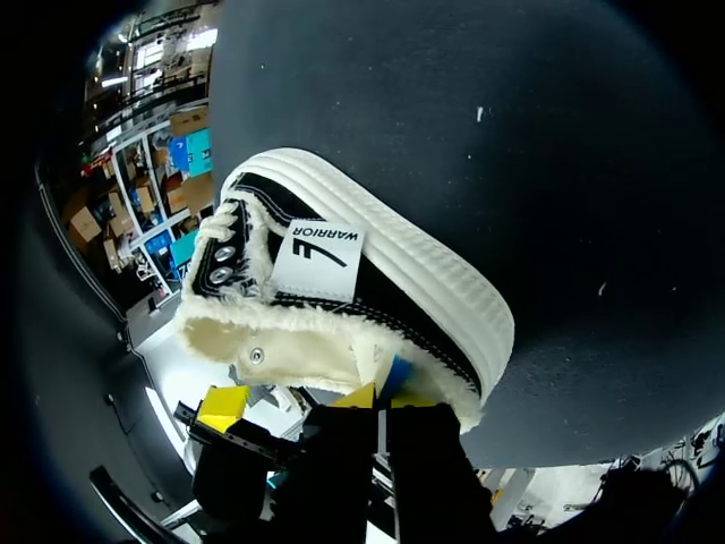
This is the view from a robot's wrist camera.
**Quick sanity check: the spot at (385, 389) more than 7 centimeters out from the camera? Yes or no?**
yes

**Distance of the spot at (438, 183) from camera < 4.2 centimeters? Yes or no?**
no

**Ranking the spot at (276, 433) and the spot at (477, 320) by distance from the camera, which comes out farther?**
the spot at (276, 433)

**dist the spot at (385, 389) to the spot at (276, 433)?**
331.7 centimeters

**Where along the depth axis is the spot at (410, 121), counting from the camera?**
8.6 centimeters

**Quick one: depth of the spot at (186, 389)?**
235.6 centimeters

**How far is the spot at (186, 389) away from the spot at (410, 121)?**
386.8 centimeters

